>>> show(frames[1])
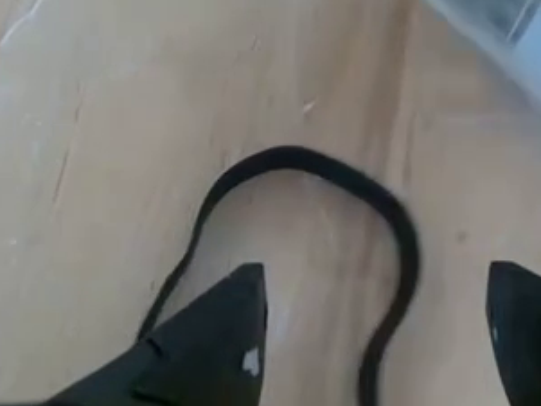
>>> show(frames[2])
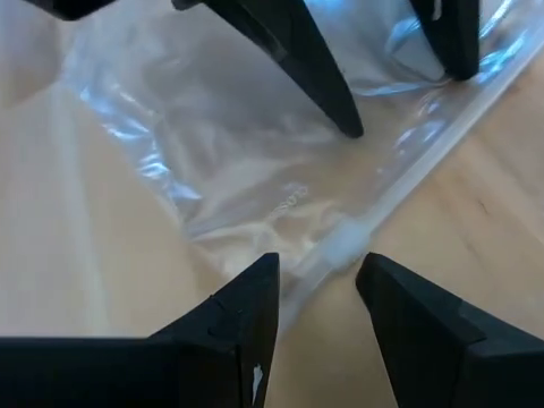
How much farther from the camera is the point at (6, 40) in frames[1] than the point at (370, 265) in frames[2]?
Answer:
7.9cm.
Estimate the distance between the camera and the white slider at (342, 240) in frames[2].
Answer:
11.5cm.
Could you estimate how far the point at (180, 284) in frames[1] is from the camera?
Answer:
16.8cm.
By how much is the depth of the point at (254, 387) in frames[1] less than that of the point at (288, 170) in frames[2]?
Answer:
4.1cm.
